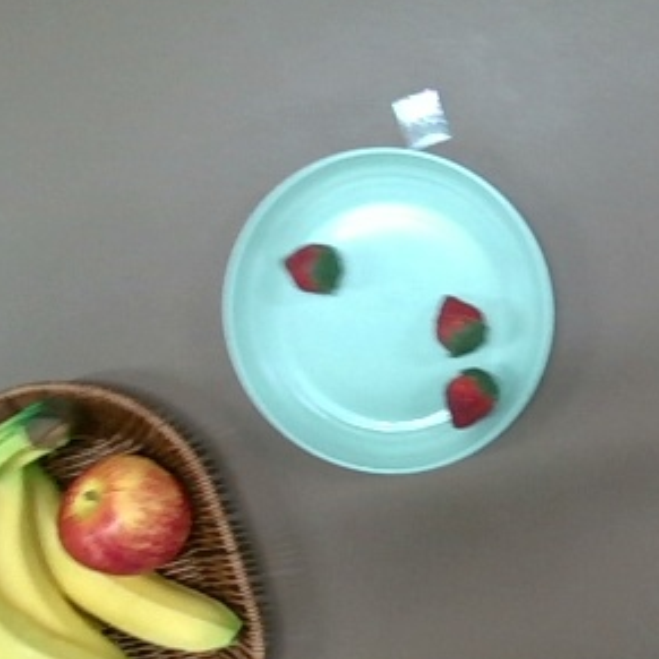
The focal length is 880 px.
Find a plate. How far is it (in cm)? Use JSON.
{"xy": [345, 370], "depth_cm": 55.9}
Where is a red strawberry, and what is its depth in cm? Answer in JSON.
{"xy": [469, 390], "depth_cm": 52.7}
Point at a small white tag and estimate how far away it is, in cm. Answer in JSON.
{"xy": [420, 109], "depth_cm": 52.4}
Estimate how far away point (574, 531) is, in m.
0.58
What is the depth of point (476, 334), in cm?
53.2
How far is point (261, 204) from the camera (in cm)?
52.2
